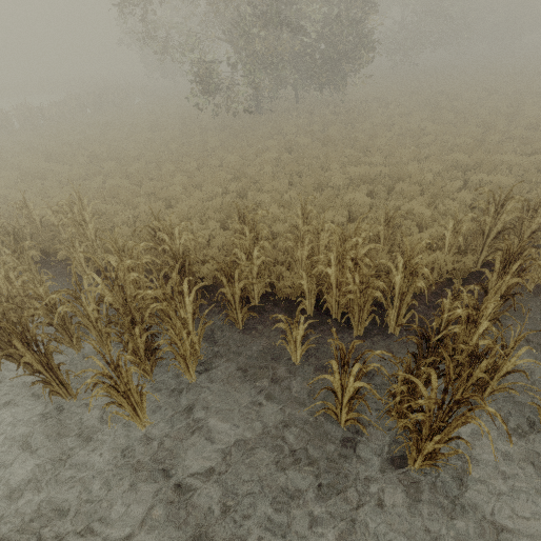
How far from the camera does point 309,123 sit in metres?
20.6

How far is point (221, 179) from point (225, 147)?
5151 mm

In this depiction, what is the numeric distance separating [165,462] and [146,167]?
13.3 metres

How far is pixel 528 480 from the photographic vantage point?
13.5 ft

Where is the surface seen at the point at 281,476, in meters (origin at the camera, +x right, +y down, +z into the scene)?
(0.15, 2.74, 4.35)

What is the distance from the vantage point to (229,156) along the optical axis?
47.3 feet

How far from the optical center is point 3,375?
6.16 meters

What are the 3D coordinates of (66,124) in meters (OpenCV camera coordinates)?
(-14.25, -10.13, 24.04)

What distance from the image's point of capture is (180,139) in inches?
727

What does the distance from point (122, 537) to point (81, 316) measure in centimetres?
332

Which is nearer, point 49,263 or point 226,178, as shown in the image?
point 49,263

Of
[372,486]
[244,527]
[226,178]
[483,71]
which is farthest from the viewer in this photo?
[483,71]

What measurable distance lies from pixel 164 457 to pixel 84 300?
2798 millimetres

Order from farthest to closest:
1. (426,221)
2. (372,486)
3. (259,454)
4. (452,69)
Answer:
(452,69), (426,221), (259,454), (372,486)

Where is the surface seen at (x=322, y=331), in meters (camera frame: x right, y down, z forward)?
(1.00, 1.18, 6.43)

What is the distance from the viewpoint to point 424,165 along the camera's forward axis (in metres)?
12.0

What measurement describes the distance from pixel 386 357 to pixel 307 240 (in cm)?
277

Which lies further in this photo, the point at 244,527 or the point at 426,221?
the point at 426,221

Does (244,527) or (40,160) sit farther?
(40,160)

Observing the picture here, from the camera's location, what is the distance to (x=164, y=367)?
6.00 metres

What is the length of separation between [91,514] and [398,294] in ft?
17.9

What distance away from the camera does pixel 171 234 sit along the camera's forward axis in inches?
284
